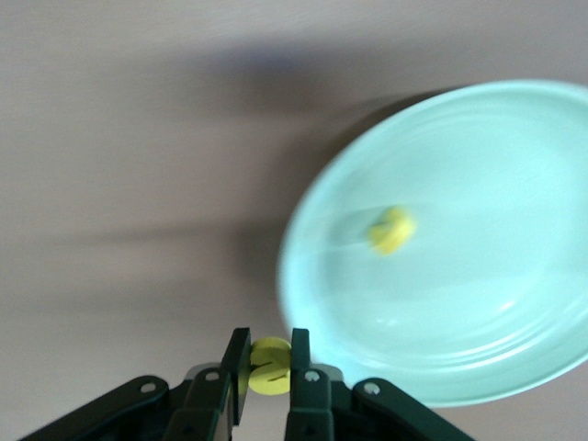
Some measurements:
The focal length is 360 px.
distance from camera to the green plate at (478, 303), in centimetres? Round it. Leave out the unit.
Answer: 22
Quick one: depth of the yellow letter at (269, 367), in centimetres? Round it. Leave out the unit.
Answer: 14
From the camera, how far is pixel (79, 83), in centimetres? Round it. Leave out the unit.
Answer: 17
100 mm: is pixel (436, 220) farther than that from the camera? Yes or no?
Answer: yes
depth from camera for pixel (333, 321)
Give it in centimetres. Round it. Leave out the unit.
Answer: 22
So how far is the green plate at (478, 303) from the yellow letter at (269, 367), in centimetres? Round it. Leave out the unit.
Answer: 15
